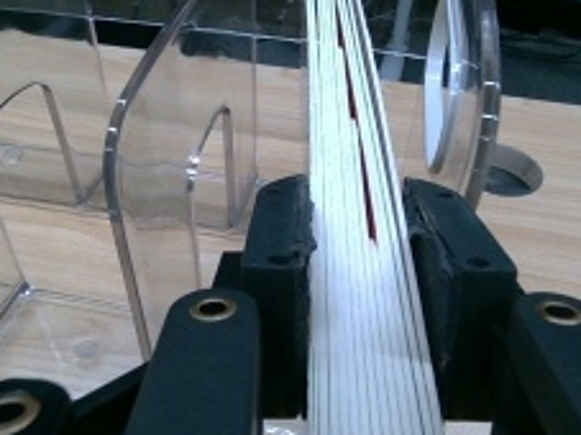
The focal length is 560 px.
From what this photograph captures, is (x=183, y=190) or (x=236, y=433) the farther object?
(x=183, y=190)

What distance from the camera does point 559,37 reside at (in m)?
1.773

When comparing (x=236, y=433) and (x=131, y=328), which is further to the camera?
(x=131, y=328)

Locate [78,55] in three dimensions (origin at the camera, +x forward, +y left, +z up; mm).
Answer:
(251, 95, 73)

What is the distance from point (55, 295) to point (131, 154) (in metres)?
0.134

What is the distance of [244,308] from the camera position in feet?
0.238

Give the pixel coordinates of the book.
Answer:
(344, 93)

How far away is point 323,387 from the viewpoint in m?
0.076

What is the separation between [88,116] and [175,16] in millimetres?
132

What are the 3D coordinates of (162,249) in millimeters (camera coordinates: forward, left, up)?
(167, 38, -9)

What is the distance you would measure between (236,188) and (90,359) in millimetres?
98

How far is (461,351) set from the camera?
3.09 inches

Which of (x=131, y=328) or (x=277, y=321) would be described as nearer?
(x=277, y=321)

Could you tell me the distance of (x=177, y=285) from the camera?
0.612ft

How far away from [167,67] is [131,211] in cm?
4.0

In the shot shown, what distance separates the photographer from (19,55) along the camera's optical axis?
0.215 m

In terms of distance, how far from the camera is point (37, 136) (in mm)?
330

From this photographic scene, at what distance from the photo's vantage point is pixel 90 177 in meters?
0.281
